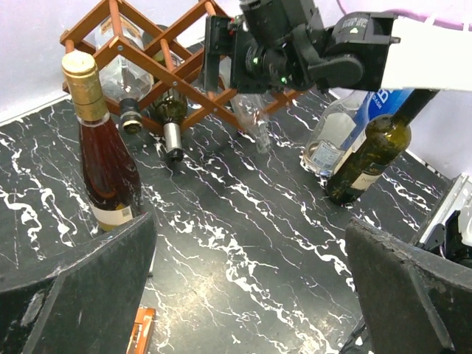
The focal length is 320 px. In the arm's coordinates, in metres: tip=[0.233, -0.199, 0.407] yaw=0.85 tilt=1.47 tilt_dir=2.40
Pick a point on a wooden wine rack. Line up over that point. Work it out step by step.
Wooden wine rack: pixel (177, 77)
Going straight down, the gripper lands at: (189, 337)
Gap right in the image ~ -0.070 m
Gap up in the image ~ 0.362 m
Image right, in the arm's axes = (cos(yaw), sin(yaw)) = (cos(0.85), sin(0.85)) = (0.660, 0.751)
Image up, in the arm's axes = (-sin(yaw), cos(yaw)) = (-0.751, 0.660)
Move = gap right * image right + gap up * image up = -0.070 * (0.660, 0.751) + 0.362 * (-0.751, 0.660) = (-0.318, 0.186) m
New position = tip + move = (0.233, -0.199) + (-0.318, 0.186) = (-0.085, -0.013) m
Distance to move = sqrt((-0.318)**2 + 0.186**2) = 0.368 m
Lined up before moving (within 0.02 m)? 0.368 >= 0.02, so no
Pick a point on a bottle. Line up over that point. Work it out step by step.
Bottle: pixel (388, 130)
Going straight down, the gripper lands at: (189, 337)
Gap right in the image ~ 0.263 m
Gap up in the image ~ 0.272 m
Image right, in the arm's axes = (cos(yaw), sin(yaw)) = (cos(0.85), sin(0.85)) = (0.660, 0.751)
Image up, in the arm's axes = (-sin(yaw), cos(yaw)) = (-0.751, 0.660)
Move = gap right * image right + gap up * image up = 0.263 * (0.660, 0.751) + 0.272 * (-0.751, 0.660) = (-0.031, 0.377) m
New position = tip + move = (0.233, -0.199) + (-0.031, 0.377) = (0.202, 0.178) m
Distance to move = sqrt((-0.031)**2 + 0.377**2) = 0.378 m
Lined up before moving (within 0.02 m)? 0.378 >= 0.02, so no
